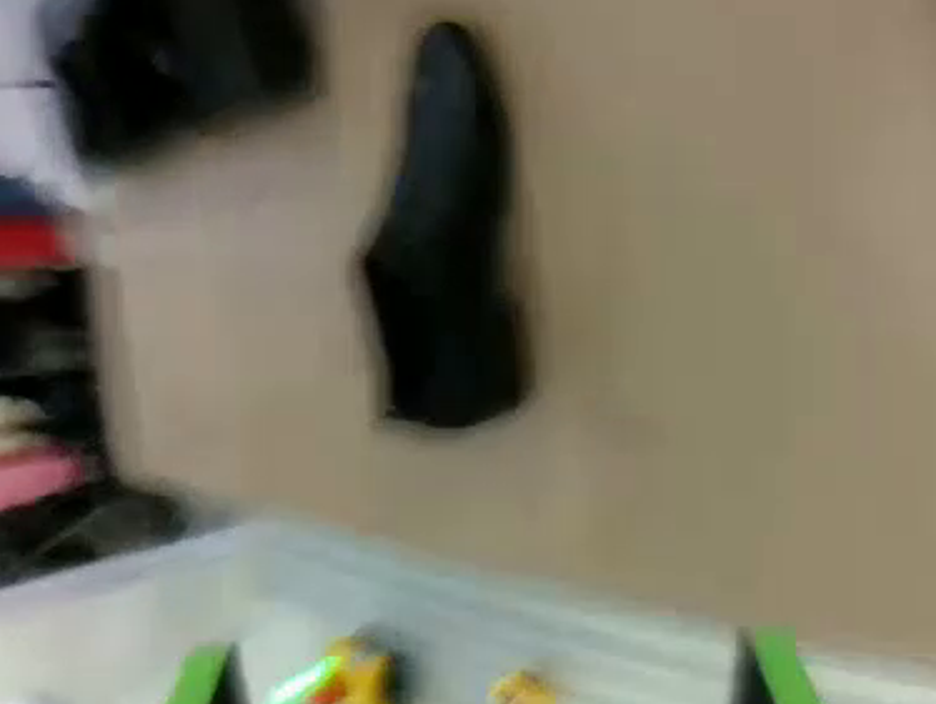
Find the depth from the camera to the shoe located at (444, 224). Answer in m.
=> 0.55 m
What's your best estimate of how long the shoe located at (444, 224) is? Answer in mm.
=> 262 mm
